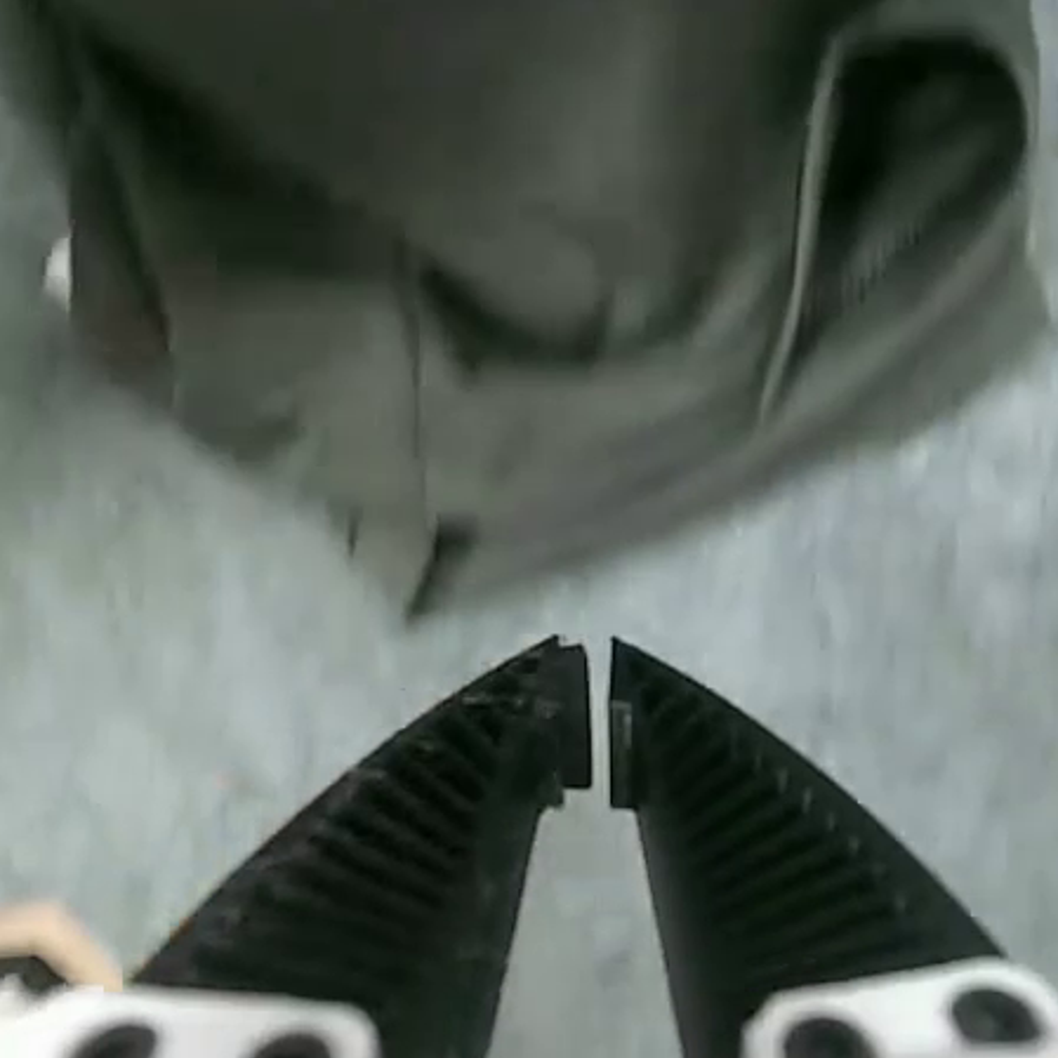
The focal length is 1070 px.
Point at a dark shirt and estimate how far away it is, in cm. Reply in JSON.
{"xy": [552, 258], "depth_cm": 20.1}
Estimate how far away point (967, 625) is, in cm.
23.4
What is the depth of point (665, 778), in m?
0.11
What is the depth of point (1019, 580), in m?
0.23
